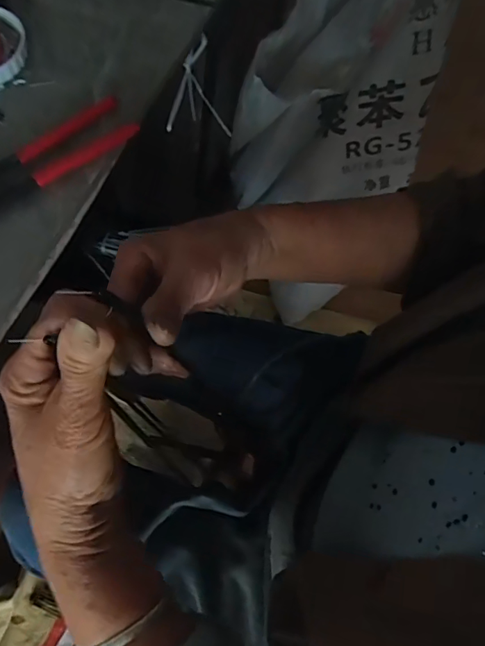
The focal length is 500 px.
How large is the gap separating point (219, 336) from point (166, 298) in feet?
1.072

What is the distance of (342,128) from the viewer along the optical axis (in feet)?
3.218

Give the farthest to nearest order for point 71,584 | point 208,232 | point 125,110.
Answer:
point 125,110 > point 208,232 > point 71,584

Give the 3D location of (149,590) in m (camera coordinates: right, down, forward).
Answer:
(-0.050, 0.139, 0.250)

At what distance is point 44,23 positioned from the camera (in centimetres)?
45.1

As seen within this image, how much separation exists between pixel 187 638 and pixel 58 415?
13.6cm

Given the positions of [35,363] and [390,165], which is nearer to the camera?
[35,363]

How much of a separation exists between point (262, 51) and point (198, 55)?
160 mm

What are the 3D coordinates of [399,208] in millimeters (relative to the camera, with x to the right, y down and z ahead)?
(104, -79, 359)

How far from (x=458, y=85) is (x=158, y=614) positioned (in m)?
1.665

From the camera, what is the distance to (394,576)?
0.245 metres

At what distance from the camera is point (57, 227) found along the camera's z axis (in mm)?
368

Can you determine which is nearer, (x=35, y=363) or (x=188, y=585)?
(x=35, y=363)

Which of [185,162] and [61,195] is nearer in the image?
[61,195]

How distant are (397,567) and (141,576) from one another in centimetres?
12.8

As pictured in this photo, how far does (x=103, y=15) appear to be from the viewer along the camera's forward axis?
454mm

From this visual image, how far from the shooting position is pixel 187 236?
30.8 cm

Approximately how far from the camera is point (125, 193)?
1.133 m

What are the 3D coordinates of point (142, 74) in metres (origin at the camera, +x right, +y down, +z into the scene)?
(-0.093, -0.223, 0.440)

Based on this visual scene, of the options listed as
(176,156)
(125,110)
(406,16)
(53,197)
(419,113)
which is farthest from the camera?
(176,156)

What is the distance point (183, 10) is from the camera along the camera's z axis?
485mm

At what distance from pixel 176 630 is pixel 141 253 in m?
0.207

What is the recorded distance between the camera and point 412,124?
0.989 meters
